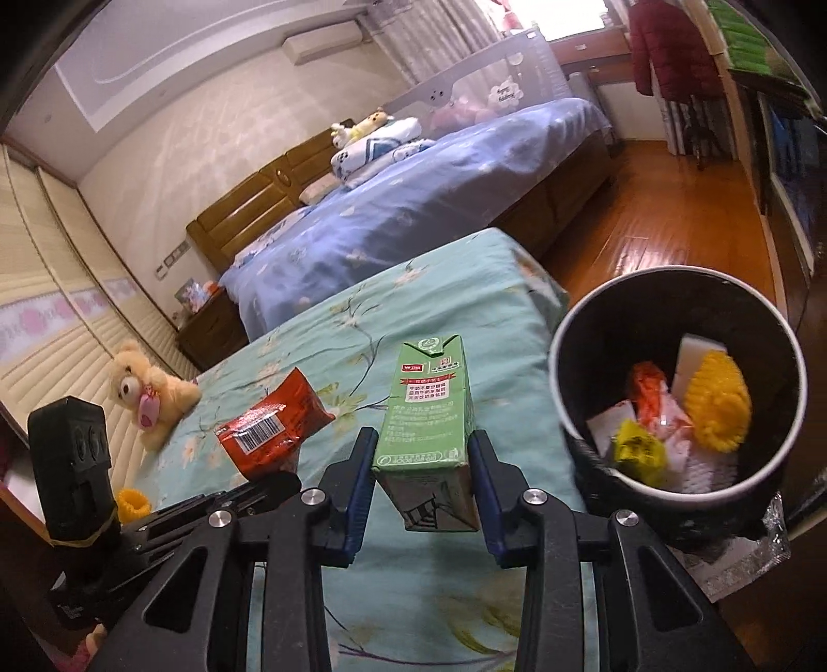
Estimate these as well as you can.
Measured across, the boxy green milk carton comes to 3 centimetres.
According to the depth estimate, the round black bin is 22 centimetres from the camera.
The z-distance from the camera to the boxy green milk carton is 12 centimetres.
